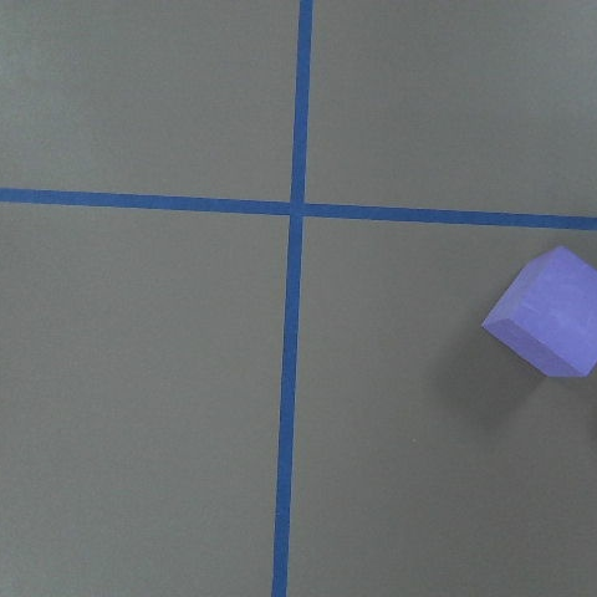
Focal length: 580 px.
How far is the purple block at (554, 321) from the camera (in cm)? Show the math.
True size ≈ 7.5 cm
Opposite edges: (526, 360), (594, 269)
Size in pixels = sqrt((594 - 526)^2 + (360 - 269)^2) = 114 px
Distance from the camera = focal length * true size / size in pixels = 580 * 7.5 / 114 = 38.2 cm
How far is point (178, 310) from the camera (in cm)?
40.2
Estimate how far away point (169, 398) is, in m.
0.395
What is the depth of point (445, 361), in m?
0.410
